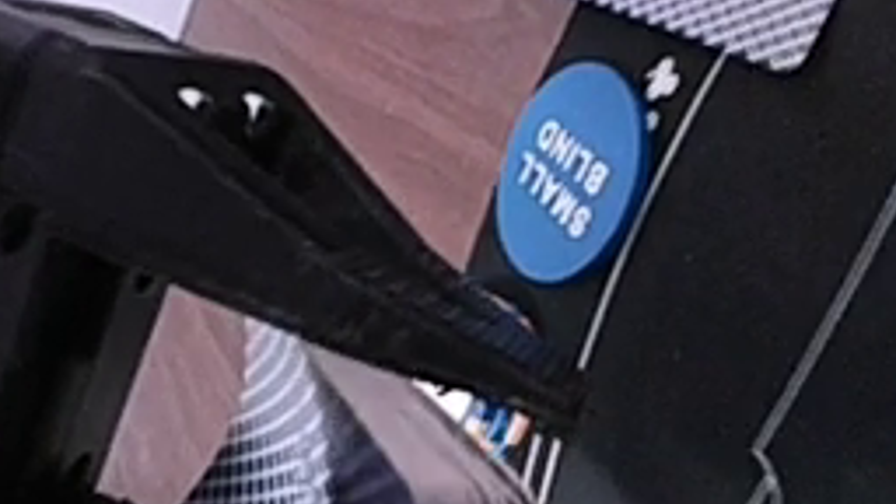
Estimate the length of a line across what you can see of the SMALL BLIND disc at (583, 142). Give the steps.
Actual span ≈ 4.8 cm
Edge pixels: (538, 280), (609, 68)
Span in pixels = √((609 - 538)² + (280 - 68)²) = 224 px
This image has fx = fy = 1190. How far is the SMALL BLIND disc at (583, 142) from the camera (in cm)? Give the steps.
Depth = focal length × actual span / span in pixels = 1190 × 4.8 / 224 = 25.5 cm
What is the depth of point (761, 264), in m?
0.21
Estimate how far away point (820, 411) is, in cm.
18.6
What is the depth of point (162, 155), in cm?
13.8
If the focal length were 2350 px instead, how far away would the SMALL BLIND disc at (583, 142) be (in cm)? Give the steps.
Depth = focal length × actual span / span in pixels = 2350 × 4.8 / 224 = 50.4 cm
